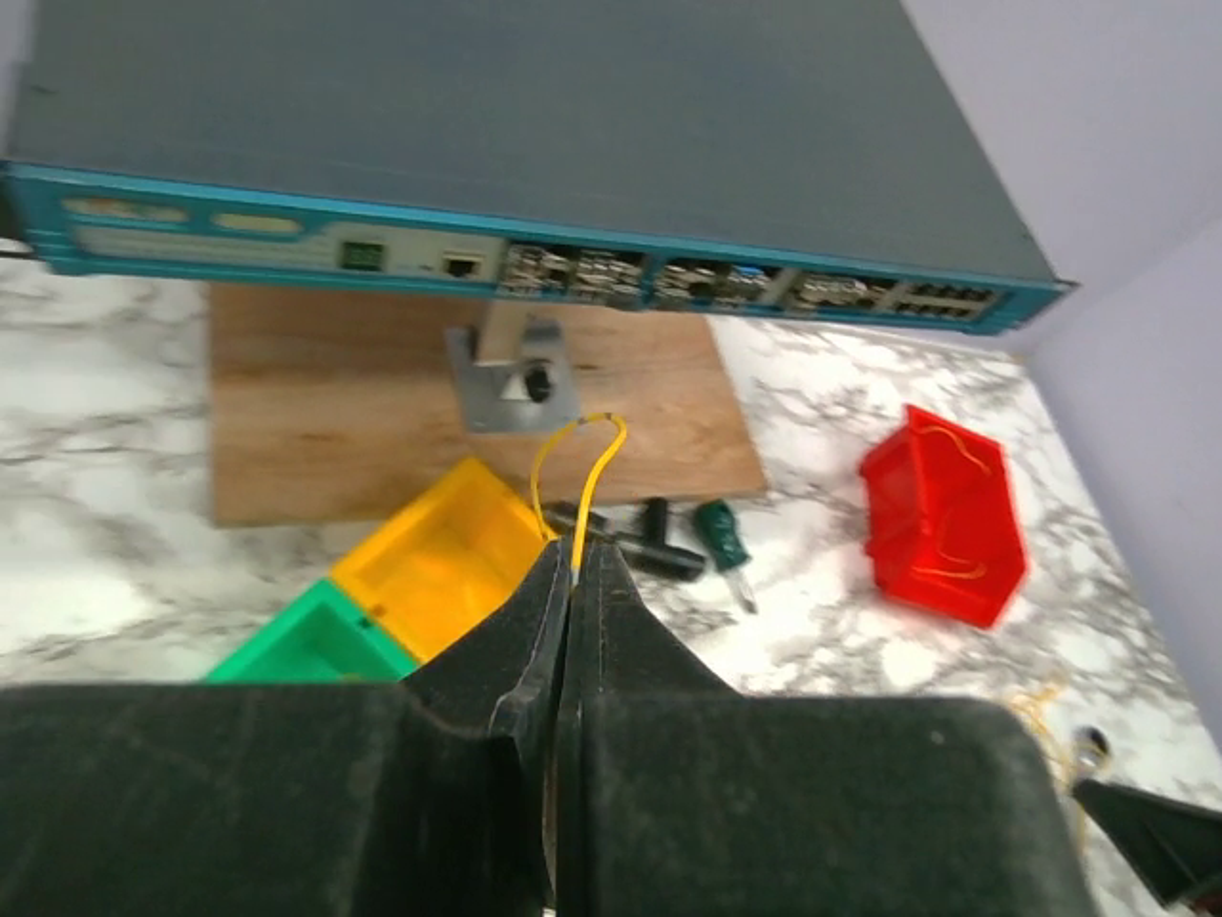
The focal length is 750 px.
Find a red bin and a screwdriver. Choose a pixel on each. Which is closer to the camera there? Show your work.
Red bin: pixel (944, 545), depth ≈ 73.5 cm
Screwdriver: pixel (715, 520), depth ≈ 60.0 cm
Comparison: 60.0 < 73.5
Closer: screwdriver
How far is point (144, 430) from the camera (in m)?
0.478
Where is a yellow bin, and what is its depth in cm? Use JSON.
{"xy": [443, 564], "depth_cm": 51.4}
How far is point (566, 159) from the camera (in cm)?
29.1
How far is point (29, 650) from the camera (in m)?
0.398
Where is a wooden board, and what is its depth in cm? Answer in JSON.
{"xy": [337, 421], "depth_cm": 52.3}
